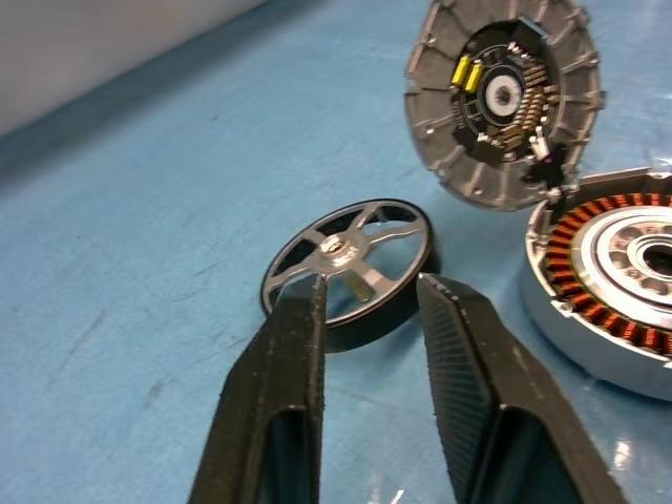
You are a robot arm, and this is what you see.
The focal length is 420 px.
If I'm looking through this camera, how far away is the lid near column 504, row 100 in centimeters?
~16.7 cm
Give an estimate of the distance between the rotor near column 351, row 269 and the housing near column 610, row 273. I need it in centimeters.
~9.8 cm
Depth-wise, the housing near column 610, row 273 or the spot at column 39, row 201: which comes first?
the housing near column 610, row 273
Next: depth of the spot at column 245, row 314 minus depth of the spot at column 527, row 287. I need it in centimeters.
~4.4 cm
